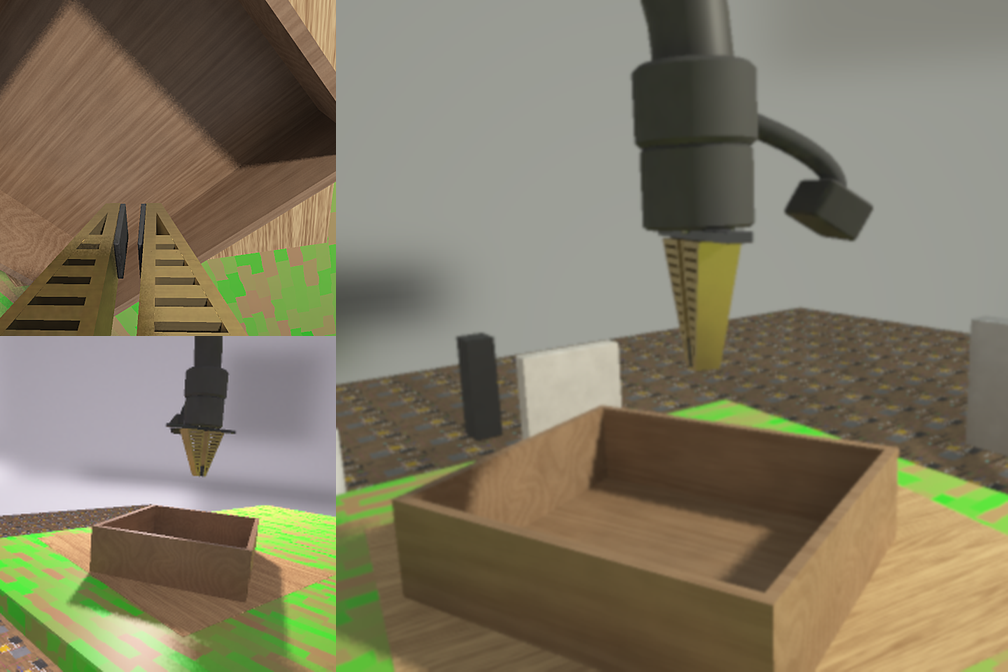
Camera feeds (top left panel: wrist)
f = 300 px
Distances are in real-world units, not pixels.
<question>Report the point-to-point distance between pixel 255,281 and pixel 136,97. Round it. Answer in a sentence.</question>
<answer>It comes to 10 inches.</answer>
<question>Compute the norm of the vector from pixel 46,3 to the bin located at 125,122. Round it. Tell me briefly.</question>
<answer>About 4 inches, straight-line.</answer>
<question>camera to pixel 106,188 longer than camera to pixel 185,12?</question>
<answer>Yep</answer>
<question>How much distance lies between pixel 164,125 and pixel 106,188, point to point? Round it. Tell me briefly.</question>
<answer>Somewhere around 3 inches.</answer>
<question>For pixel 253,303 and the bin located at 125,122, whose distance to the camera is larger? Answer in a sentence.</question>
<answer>That's pixel 253,303.</answer>
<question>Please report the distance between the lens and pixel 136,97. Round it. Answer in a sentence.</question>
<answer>The depth is 9 inches.</answer>
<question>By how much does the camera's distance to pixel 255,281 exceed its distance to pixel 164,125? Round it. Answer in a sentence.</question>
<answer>That's about 4 inches.</answer>
